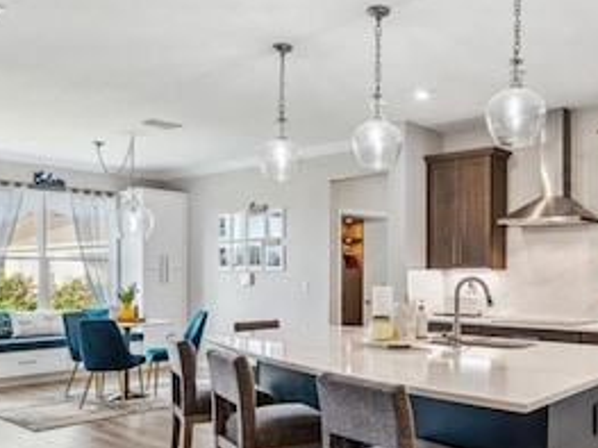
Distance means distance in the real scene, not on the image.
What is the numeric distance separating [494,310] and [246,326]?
2.40 metres

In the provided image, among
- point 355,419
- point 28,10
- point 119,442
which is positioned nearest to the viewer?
point 355,419

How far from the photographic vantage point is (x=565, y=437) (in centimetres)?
219

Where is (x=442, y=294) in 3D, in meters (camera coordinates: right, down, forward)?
(1.46, 0.71, 6.08)

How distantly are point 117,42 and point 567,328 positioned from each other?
12.4 ft

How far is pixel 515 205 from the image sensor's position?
221 inches

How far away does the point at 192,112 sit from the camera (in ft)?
20.1

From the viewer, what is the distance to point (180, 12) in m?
3.78

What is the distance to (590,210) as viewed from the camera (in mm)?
5073

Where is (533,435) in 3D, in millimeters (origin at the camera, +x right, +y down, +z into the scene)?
(853, 768, 2118)

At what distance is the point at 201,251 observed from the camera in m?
9.17

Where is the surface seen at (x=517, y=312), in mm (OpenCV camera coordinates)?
(2036, 823, 5490)

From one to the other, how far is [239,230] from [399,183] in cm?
303

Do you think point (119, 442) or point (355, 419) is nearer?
point (355, 419)

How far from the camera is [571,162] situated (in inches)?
206

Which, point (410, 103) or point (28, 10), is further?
point (410, 103)

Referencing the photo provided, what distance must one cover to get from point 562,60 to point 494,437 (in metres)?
2.92

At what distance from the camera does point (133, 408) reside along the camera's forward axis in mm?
6205

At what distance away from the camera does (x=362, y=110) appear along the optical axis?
5697 millimetres

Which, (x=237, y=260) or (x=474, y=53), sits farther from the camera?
(x=237, y=260)

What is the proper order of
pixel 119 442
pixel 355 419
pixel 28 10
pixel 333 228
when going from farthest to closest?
pixel 333 228 > pixel 119 442 > pixel 28 10 > pixel 355 419

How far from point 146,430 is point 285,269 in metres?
2.83

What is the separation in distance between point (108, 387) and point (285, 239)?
8.52 feet
